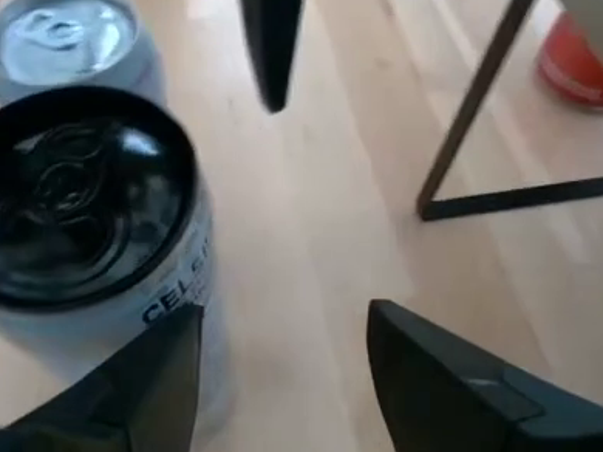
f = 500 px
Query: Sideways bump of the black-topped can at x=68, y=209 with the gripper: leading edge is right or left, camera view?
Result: left
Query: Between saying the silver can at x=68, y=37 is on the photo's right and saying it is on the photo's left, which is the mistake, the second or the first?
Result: the first
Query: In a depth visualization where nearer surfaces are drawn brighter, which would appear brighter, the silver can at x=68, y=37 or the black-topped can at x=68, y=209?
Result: the black-topped can
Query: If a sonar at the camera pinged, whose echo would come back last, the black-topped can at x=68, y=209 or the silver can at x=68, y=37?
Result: the silver can
